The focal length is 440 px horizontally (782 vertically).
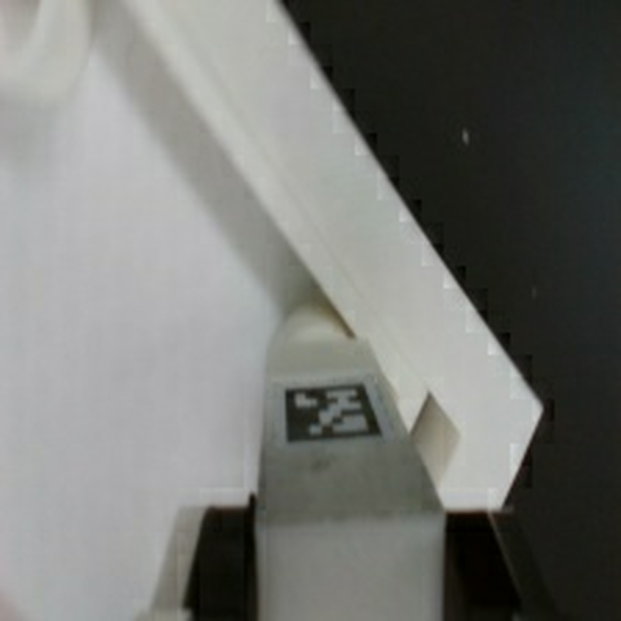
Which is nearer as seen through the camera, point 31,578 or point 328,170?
point 328,170

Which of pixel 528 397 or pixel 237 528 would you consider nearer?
pixel 237 528

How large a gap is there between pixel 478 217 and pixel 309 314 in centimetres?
6.7

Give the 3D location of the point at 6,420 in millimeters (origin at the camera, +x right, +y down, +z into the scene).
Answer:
(-108, 23, 154)

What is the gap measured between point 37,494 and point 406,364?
13.2 centimetres

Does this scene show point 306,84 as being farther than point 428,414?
No

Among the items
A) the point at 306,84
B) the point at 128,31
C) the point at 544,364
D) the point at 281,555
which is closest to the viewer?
the point at 281,555

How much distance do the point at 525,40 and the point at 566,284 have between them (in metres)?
0.054

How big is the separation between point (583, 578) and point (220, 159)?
6.77 inches

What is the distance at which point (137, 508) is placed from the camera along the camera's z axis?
16.1cm

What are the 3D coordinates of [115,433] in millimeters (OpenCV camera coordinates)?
(-72, 26, 158)

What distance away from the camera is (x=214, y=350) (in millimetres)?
158

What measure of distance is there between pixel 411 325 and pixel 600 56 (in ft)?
0.319

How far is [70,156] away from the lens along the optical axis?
0.488 feet

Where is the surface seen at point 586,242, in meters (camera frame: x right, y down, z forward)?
(0.103, -0.014, 0.167)

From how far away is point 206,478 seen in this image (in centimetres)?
16.2

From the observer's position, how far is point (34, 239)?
150 millimetres

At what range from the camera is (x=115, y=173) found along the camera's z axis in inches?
5.91

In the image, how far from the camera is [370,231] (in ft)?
0.430

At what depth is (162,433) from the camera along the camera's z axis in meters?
0.159

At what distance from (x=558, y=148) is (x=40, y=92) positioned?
0.178m

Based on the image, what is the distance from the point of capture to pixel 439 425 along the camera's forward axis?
149 mm

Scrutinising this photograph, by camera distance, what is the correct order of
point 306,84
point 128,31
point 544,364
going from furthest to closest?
point 544,364
point 128,31
point 306,84
